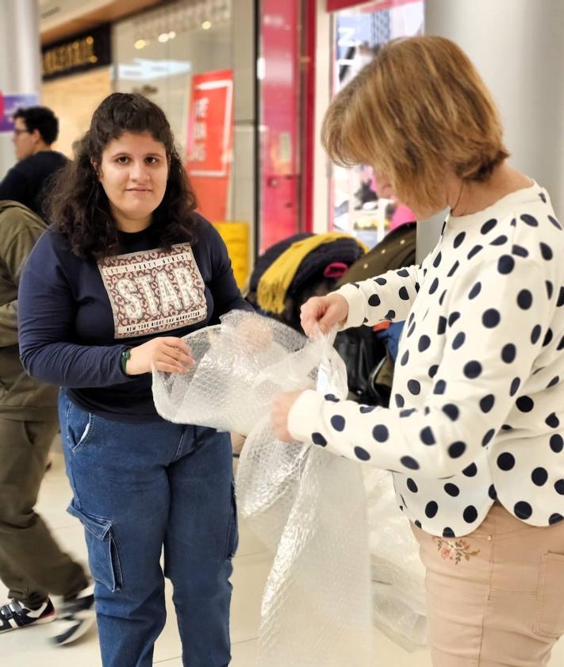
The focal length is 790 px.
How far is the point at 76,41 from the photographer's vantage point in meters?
10.8

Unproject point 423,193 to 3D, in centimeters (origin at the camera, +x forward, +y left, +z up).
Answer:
(112, -20, 20)

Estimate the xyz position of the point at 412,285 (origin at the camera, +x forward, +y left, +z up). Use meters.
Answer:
(1.52, -0.25, 0.09)

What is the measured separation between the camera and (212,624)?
1.88m

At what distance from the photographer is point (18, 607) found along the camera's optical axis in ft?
8.46

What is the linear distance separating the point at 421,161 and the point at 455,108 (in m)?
0.08

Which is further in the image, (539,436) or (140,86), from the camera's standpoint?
(140,86)

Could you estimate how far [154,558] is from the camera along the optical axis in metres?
1.78

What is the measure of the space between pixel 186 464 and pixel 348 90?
0.95m

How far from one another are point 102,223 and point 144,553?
0.73m

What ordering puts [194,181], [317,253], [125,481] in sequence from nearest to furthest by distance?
[125,481], [317,253], [194,181]

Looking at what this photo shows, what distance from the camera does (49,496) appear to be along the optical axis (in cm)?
379

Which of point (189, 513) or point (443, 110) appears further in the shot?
point (189, 513)

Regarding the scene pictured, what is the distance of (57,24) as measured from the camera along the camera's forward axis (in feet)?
33.3

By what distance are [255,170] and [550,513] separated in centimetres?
626

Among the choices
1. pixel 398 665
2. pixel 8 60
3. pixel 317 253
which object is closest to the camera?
pixel 398 665

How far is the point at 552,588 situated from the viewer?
4.00 ft

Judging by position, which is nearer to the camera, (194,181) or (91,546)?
(91,546)

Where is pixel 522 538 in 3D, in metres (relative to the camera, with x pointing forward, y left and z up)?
(1.20, -0.36, -0.31)

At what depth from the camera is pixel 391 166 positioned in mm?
1104

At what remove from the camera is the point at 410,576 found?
104 inches

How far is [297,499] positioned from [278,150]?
5684mm

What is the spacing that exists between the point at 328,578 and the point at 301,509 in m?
0.14
